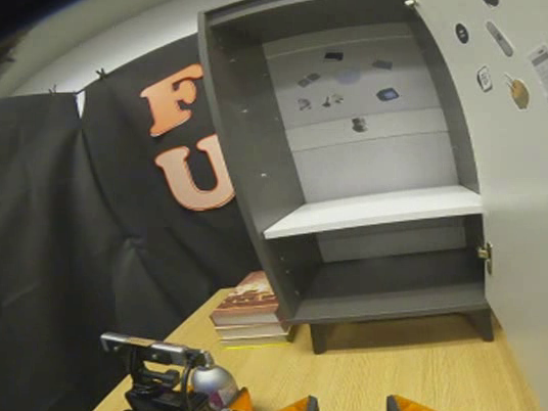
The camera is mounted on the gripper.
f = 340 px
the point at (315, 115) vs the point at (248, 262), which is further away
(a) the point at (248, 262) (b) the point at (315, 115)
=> a
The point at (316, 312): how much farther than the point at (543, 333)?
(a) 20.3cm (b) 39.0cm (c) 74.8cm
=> b
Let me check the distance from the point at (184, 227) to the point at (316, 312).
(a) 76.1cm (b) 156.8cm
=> a
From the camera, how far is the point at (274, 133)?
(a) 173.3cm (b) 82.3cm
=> b
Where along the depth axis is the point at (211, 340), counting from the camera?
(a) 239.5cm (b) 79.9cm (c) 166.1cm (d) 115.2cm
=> b
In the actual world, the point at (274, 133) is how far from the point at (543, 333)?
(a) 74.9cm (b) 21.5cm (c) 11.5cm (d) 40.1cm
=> a
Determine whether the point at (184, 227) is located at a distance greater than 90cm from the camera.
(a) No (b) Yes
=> b
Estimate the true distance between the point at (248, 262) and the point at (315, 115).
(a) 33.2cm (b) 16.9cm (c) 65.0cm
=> c
